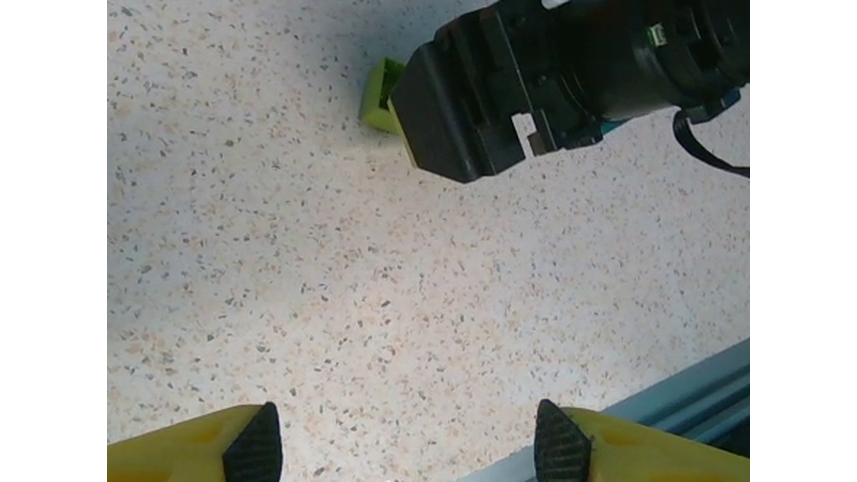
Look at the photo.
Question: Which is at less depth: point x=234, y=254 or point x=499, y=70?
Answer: Point x=499, y=70

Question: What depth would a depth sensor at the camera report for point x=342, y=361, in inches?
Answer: Around 10.8 inches

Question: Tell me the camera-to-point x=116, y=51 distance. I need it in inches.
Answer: Around 9.6 inches

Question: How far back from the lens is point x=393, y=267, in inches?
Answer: Around 11.8 inches

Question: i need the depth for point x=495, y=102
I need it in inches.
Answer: Around 8.9 inches

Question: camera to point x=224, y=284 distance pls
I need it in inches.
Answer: Around 9.8 inches

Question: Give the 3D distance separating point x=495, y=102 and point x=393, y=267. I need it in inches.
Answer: Around 4.4 inches

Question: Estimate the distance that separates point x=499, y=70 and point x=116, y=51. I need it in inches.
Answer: Around 6.7 inches

